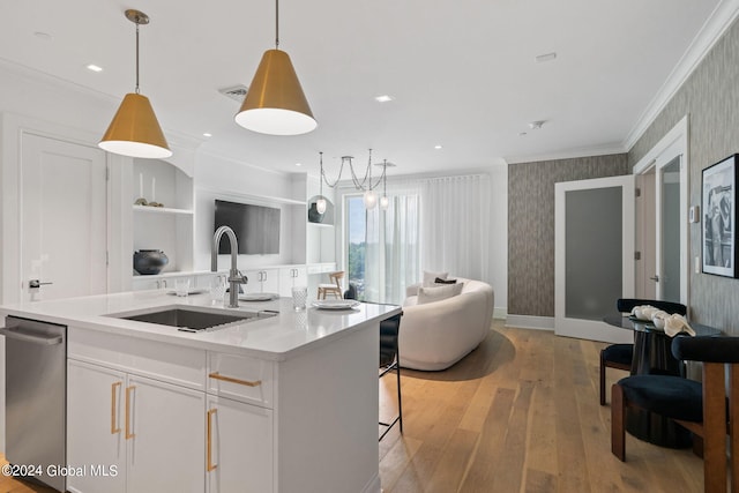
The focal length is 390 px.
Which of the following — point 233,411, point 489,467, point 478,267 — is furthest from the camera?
point 478,267

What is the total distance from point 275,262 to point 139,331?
18.1 ft

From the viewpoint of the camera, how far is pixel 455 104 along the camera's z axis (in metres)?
3.63

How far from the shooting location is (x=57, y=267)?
3.16 m

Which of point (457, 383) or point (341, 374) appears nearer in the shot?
point (341, 374)

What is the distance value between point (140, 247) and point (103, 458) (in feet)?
11.3

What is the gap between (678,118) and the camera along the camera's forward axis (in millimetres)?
3158

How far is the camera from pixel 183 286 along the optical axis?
8.21 ft

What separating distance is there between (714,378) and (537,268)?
4193 mm

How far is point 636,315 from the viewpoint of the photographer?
105 inches

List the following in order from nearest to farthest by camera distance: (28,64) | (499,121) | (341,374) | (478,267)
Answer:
1. (341,374)
2. (28,64)
3. (499,121)
4. (478,267)

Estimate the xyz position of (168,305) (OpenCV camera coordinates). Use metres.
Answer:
(-1.15, 0.34, 2.20)

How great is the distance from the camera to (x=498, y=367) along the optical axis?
3957 millimetres

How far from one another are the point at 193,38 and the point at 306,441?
2491mm

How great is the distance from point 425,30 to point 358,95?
1.10 metres

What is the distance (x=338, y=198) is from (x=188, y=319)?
236 inches

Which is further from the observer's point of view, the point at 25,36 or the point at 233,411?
the point at 25,36

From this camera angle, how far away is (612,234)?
500cm

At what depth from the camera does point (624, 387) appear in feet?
7.49

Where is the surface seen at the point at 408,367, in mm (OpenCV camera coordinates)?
(394, 1236, 3938)

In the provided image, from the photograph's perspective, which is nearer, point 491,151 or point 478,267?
point 491,151

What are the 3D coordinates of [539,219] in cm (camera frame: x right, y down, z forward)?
(256, -40, 580)

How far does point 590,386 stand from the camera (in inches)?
135
